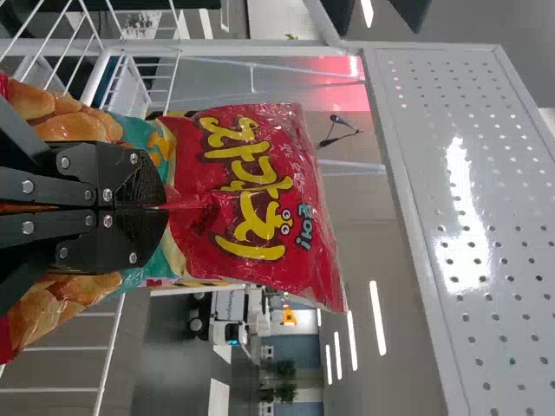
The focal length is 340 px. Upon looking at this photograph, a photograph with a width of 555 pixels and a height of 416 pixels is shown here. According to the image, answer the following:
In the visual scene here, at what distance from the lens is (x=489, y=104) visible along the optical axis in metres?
0.40

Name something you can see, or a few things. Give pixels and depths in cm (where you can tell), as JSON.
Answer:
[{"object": "perforated panel", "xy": [476, 209], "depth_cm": 32.4}, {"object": "snack bag", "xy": [251, 191]}]

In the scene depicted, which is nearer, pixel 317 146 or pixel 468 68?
pixel 468 68

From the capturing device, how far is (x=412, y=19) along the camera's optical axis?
1552mm

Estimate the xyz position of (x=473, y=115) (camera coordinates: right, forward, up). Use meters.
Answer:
(0.221, 0.389, 0.104)

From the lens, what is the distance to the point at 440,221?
31.6 cm

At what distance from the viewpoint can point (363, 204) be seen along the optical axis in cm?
150.1

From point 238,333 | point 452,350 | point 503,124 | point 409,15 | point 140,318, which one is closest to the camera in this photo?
point 452,350

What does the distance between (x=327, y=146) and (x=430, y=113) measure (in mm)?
1311

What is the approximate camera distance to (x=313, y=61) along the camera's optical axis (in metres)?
2.10

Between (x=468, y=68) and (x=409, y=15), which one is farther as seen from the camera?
(x=409, y=15)

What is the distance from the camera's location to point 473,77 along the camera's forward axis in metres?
0.42

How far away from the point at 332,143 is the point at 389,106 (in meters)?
1.32

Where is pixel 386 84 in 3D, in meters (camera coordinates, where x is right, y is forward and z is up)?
(0.127, 0.414, 0.148)

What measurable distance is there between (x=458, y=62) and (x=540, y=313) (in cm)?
32.0

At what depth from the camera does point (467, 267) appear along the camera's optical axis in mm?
293

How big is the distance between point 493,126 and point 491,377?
0.27m

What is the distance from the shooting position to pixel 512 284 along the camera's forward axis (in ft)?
0.94
